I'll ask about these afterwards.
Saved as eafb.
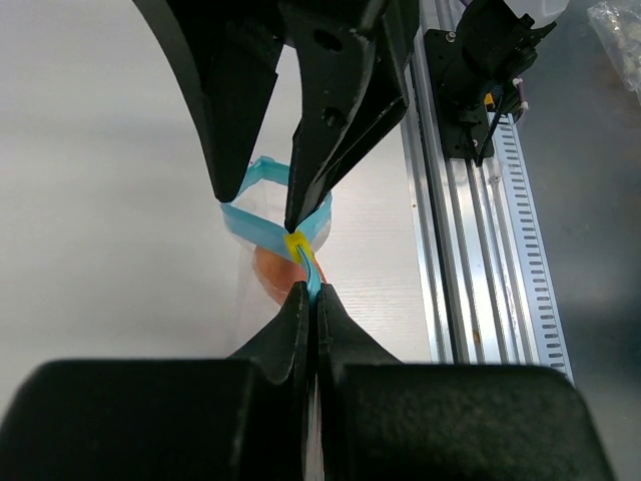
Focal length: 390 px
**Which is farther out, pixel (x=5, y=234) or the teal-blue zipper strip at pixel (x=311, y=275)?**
pixel (x=5, y=234)

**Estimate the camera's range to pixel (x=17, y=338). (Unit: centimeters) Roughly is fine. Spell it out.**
thirty-four centimetres

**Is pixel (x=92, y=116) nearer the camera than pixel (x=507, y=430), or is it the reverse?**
pixel (x=507, y=430)

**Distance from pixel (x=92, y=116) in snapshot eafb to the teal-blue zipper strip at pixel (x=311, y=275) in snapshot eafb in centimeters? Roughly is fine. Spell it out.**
thirty-nine centimetres

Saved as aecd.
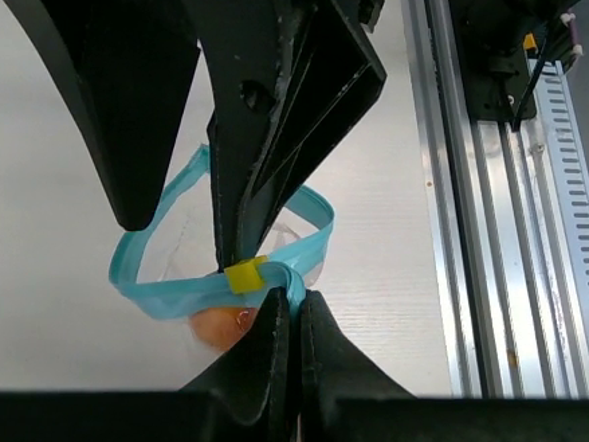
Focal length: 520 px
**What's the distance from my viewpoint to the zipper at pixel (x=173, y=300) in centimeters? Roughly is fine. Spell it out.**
seventeen centimetres

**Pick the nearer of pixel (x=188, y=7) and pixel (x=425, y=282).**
pixel (x=188, y=7)

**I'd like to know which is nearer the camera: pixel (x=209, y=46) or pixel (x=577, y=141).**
pixel (x=209, y=46)

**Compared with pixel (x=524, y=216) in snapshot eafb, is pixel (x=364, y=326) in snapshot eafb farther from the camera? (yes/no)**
no

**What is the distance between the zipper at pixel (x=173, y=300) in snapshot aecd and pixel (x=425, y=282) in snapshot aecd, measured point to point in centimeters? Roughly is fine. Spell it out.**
thirty-one centimetres

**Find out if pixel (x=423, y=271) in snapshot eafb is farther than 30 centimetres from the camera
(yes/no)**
yes

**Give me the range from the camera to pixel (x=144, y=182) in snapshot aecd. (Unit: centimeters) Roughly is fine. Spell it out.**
seventeen centimetres

